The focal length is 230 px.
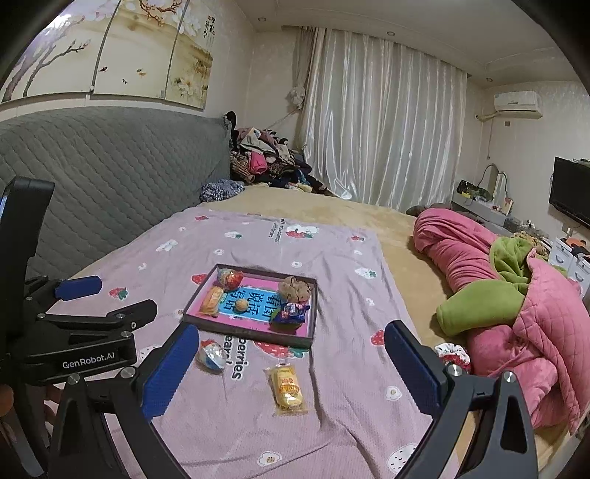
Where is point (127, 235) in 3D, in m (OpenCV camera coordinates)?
(-0.713, -0.097, 0.783)

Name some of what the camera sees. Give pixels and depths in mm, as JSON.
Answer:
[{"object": "bedsheet", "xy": [332, 424], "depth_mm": 294}]

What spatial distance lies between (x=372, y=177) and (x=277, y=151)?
4.103 ft

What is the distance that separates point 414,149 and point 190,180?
8.574ft

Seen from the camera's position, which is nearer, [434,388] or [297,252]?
[434,388]

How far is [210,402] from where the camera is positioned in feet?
1.019

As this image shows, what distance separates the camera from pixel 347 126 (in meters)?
2.296

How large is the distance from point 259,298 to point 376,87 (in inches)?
111.58

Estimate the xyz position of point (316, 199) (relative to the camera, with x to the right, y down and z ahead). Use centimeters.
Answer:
(17.7, -43.6, 164.5)

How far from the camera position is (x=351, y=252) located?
2.865 ft

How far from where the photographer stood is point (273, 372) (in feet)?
1.239

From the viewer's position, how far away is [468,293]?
502mm

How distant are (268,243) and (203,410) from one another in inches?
25.62

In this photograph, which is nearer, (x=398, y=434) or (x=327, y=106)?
(x=398, y=434)

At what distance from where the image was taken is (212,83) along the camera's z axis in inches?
59.21

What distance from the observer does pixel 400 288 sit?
70.6 centimetres

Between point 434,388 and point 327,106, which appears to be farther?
point 327,106

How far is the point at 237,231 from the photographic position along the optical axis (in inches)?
36.31
